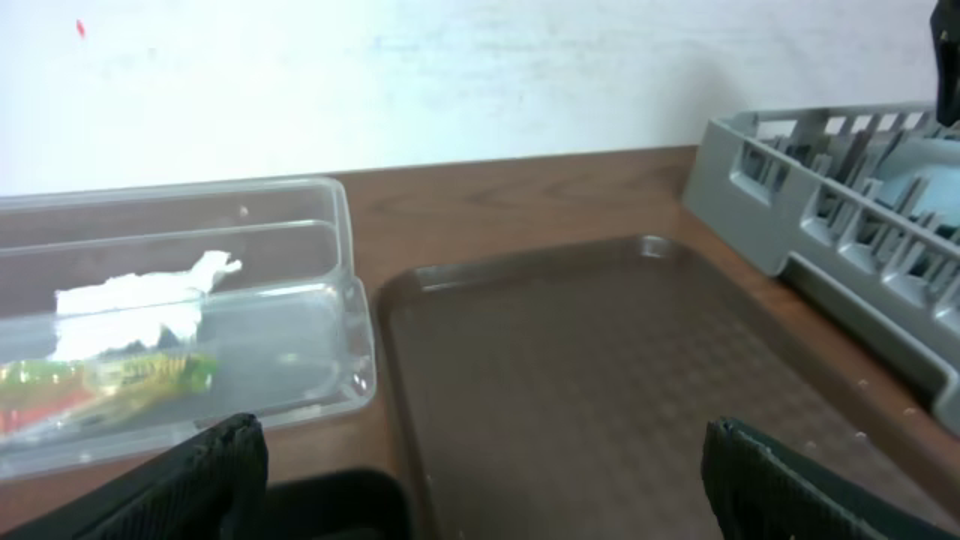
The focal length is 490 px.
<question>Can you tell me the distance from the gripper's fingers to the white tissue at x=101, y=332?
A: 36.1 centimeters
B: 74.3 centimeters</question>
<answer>A: 36.1 centimeters</answer>
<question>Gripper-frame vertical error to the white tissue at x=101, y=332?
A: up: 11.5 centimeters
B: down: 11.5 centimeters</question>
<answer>B: down: 11.5 centimeters</answer>
